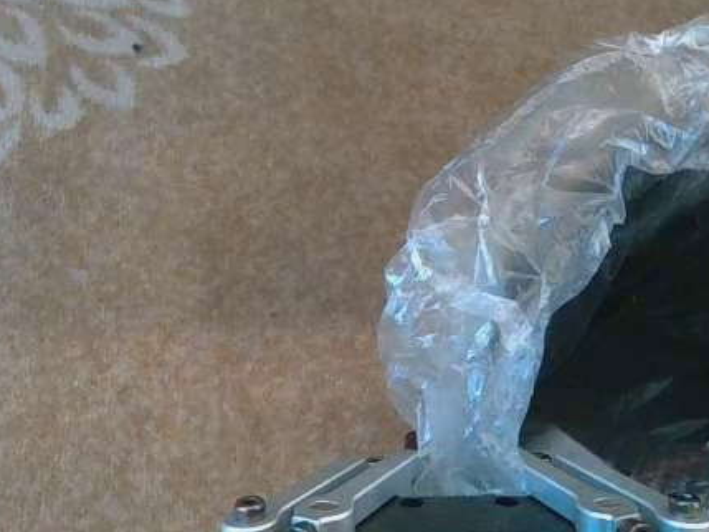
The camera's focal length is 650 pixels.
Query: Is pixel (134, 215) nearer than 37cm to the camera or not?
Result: no
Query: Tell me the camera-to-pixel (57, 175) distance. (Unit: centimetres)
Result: 47.5cm
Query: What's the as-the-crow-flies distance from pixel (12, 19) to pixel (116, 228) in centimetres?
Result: 19.2cm
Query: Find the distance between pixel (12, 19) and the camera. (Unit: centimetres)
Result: 51.9cm
